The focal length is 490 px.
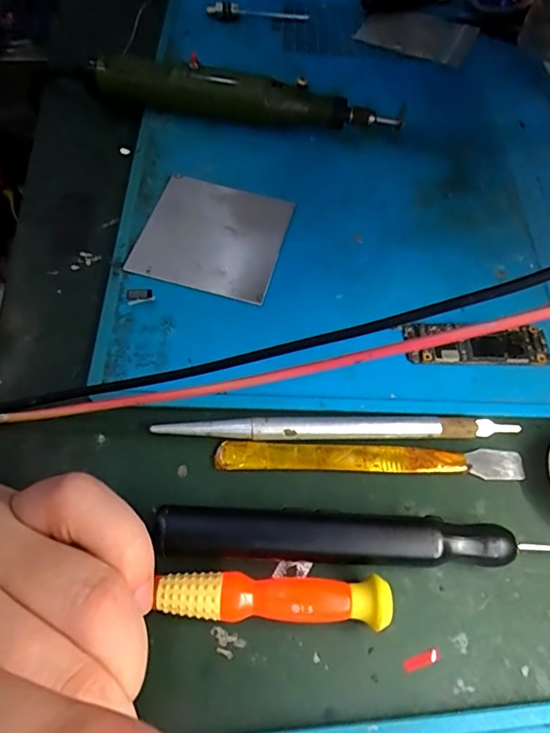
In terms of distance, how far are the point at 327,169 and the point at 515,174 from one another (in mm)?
105

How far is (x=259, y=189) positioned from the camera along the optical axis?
0.260 m

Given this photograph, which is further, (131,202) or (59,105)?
(59,105)

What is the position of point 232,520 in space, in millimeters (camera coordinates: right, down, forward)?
(-15, 53, 171)

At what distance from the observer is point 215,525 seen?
0.557ft

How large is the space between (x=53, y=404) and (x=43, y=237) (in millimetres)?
93

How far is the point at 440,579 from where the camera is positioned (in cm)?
17.7

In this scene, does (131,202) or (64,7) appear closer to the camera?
(131,202)

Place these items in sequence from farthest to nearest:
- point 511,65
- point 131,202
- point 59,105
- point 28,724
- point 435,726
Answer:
1. point 511,65
2. point 59,105
3. point 131,202
4. point 435,726
5. point 28,724

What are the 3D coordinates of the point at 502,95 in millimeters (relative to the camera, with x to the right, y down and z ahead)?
(138, -165, 300)

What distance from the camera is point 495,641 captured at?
16.8 cm

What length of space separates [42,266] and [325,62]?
0.214 m

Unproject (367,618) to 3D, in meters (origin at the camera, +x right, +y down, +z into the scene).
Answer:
(0.030, 0.082, 0.160)

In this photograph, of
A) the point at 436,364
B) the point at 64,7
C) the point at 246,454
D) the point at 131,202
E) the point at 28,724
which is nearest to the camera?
the point at 28,724

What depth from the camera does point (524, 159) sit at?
278 mm

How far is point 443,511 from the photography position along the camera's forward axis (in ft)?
0.612

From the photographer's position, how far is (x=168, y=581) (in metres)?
0.162

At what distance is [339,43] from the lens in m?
0.317

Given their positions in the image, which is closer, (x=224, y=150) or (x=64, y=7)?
(x=224, y=150)

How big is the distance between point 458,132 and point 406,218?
77 millimetres

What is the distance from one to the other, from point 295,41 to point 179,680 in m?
0.351

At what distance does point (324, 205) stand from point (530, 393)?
0.436ft

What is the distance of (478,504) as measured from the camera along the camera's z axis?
0.619ft
